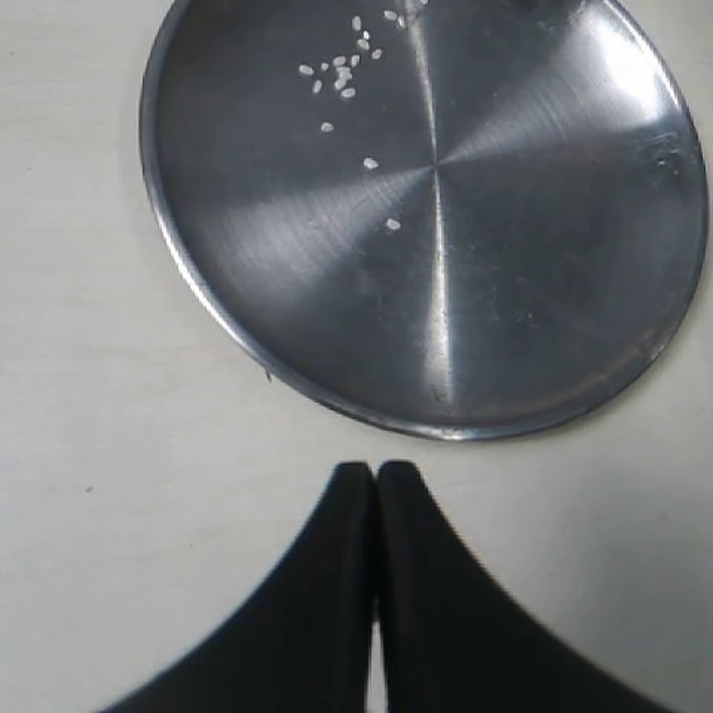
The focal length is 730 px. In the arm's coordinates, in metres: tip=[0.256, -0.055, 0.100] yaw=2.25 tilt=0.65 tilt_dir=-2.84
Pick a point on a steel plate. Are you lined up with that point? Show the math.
Steel plate: pixel (525, 127)
Going straight down, the gripper lands at: (276, 511)
Error right in the picture ≈ 0.088 m
Error up in the picture ≈ 0.140 m
Picture right, in the arm's axes = (cos(yaw), sin(yaw)) = (cos(2.25), sin(2.25)) = (-0.628, 0.778)
Picture up, in the arm's axes = (-sin(yaw), cos(yaw)) = (-0.778, -0.628)
Move = error right × picture right + error up × picture up = 0.088 × (-0.628, 0.778) + 0.140 × (-0.778, -0.628) = (-0.164, -0.019) m
Goal = tip + move = (0.256, -0.055) + (-0.164, -0.019) = (0.092, -0.074) m
Distance to move = √((-0.164)² + (-0.019)²) = 0.165 m
Lined up (within 0.02 m)? 0.165 ≥ 0.02, so no
